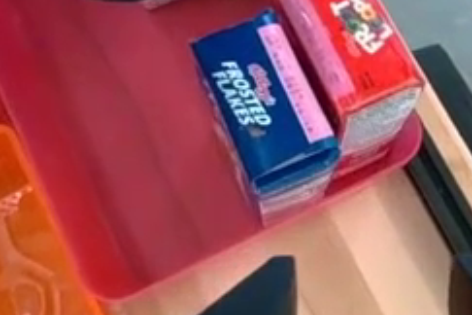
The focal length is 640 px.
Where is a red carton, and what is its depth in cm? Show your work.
Location: (350, 39)
Endpoints: (316, 74), (402, 43)
Size in pixels = √((402 − 316)² + (74 − 43)²) = 91 px
Actual size ≈ 3.9 cm
Depth = focal length × actual size ÷ size in pixels = 640 × 3.9 ÷ 91 = 27.4 cm
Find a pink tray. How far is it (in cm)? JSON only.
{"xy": [129, 185], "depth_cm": 37.8}
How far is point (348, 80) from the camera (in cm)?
26.1
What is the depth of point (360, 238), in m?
0.377
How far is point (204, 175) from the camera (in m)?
0.381
